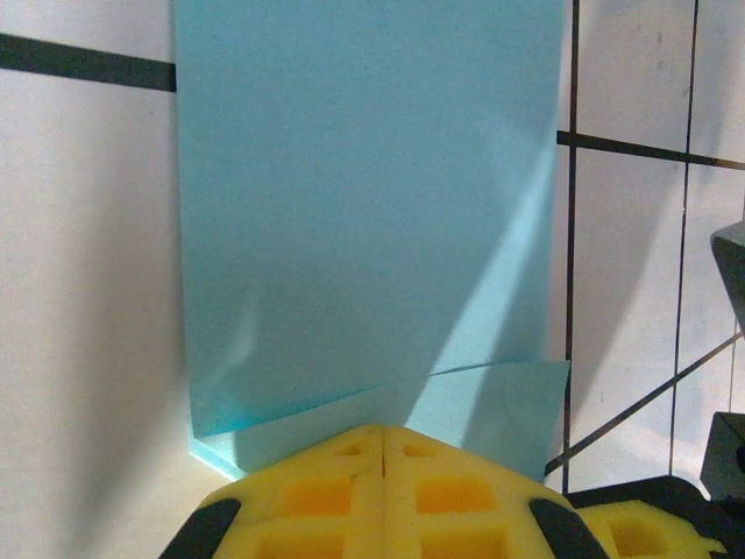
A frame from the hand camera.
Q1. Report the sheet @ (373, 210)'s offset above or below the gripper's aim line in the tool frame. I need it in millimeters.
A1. 45 up

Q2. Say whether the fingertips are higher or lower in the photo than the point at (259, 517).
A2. higher

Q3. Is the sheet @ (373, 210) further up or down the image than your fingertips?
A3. up

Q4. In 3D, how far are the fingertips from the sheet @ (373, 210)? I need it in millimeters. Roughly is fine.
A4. 48

